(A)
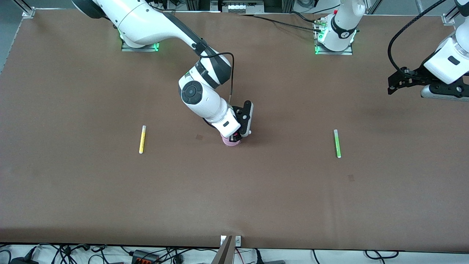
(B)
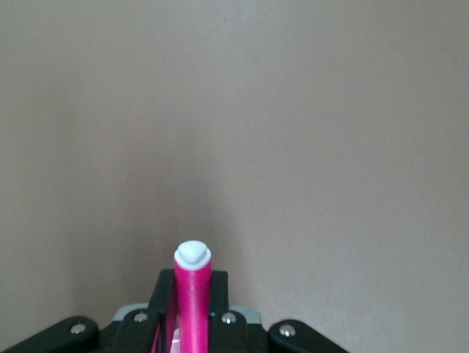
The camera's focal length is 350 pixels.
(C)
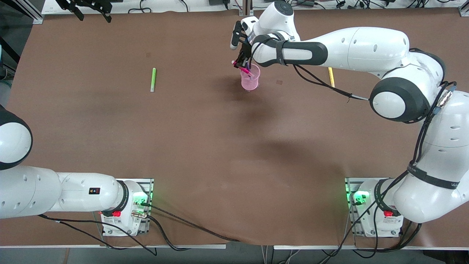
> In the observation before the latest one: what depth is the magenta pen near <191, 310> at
14.0 centimetres
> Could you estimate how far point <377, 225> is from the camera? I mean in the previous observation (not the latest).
29.0 centimetres
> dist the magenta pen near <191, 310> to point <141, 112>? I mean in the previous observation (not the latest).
22.4 centimetres
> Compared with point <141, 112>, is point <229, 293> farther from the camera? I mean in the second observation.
no
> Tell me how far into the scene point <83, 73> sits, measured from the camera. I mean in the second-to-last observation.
33.6 centimetres
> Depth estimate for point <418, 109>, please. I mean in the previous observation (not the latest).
32.0 centimetres
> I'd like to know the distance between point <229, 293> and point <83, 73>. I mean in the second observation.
24.9 centimetres
